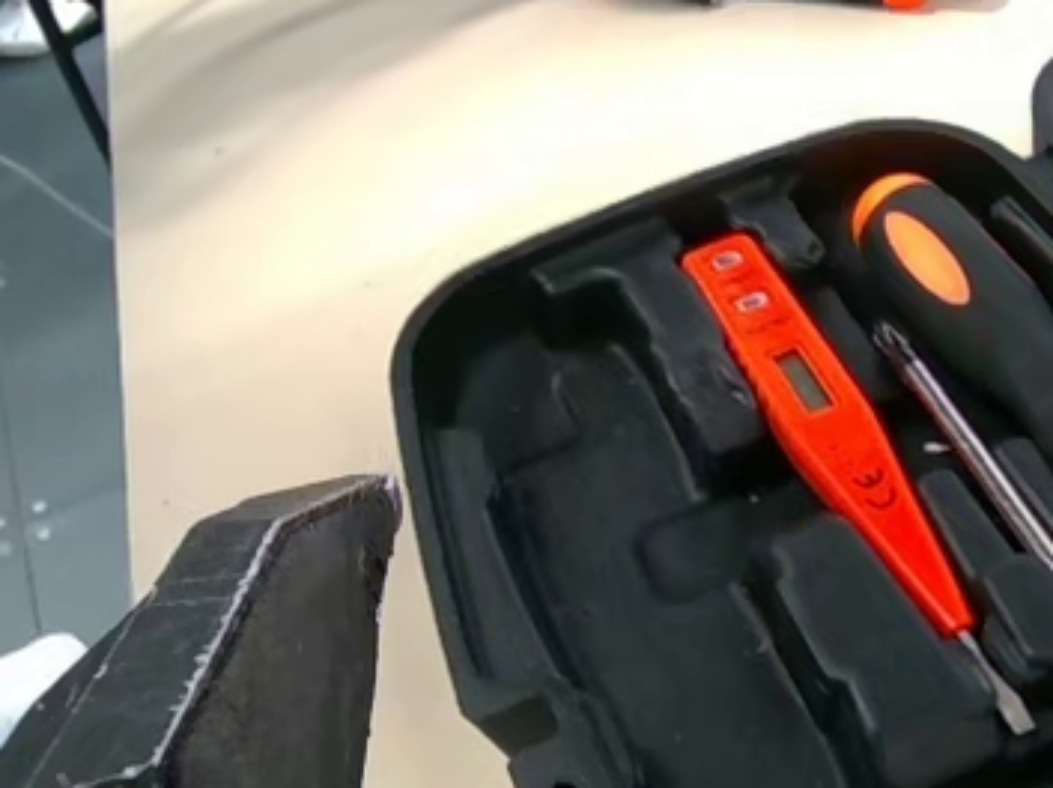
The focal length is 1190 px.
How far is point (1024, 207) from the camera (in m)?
0.250
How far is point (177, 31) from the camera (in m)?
0.384
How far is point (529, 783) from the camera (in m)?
0.178
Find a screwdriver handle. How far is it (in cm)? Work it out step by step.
Pixel: (947, 276)
Endpoints: (948, 365), (1035, 288)
Apparent size = √((1035 - 948)² + (365 - 288)²) = 116 px
Actual size ≈ 2.3 cm
Depth = focal length × actual size / apparent size = 1190 × 2.3 / 116 = 23.6 cm
